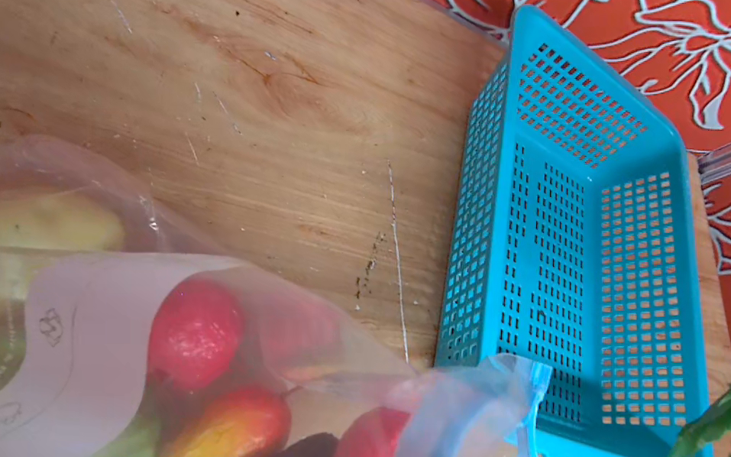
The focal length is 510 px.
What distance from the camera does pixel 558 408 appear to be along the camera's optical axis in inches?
18.61

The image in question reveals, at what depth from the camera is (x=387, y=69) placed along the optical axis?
486 millimetres

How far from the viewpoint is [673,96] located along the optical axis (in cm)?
68.0

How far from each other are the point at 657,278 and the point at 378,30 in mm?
363

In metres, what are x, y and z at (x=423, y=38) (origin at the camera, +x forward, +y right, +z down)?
(0.523, 0.063, -0.183)

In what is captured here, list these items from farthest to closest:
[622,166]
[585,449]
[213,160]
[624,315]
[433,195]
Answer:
[622,166], [624,315], [433,195], [213,160], [585,449]

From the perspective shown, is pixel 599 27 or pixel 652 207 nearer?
pixel 652 207

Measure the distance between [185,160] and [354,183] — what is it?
0.129 metres

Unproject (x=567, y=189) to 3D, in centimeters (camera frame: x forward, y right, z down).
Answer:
(56.9, 23.7, -4.2)

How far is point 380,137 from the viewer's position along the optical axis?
0.460 meters

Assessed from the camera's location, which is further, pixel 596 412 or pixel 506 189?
pixel 596 412

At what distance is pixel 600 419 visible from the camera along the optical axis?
48.2cm

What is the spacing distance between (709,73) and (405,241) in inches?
20.08

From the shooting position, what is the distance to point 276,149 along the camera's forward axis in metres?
0.408

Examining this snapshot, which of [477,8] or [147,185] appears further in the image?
[477,8]

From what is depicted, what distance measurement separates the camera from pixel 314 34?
456mm

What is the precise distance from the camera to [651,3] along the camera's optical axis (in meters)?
0.543

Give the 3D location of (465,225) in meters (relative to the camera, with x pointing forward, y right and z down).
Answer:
(0.435, 0.089, -0.003)

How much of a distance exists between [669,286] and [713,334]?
0.866ft

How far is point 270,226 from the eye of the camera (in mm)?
387

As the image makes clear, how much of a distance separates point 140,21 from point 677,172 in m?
0.517

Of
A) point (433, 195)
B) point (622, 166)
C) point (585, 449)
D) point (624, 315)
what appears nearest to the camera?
point (585, 449)

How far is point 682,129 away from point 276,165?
669 mm
